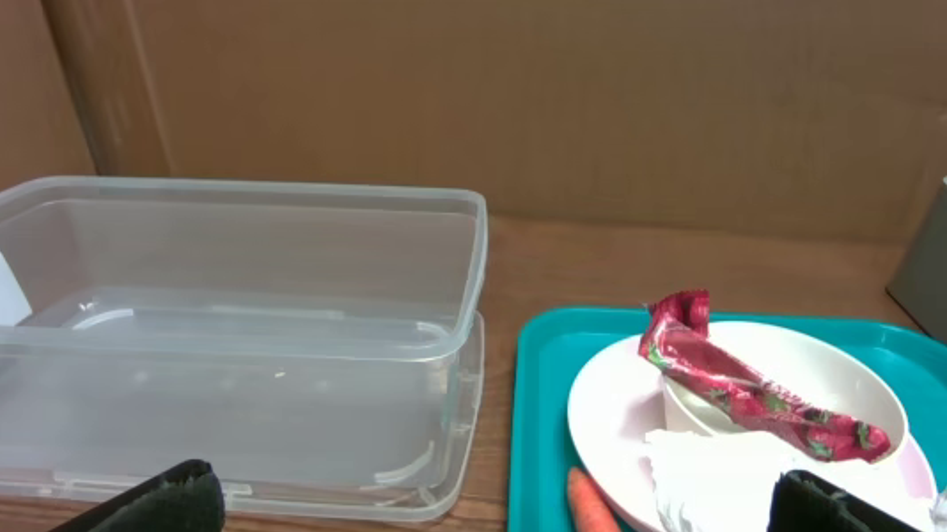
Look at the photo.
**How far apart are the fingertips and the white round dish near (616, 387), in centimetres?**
~27.2 cm

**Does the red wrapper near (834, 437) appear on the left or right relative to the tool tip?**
right

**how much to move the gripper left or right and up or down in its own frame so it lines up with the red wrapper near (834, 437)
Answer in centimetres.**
right by 16.4 cm; down by 11.6 cm

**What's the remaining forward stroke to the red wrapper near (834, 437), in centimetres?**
~14.8 cm

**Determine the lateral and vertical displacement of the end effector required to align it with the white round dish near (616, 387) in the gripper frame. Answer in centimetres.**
right by 7.3 cm; down by 13.9 cm

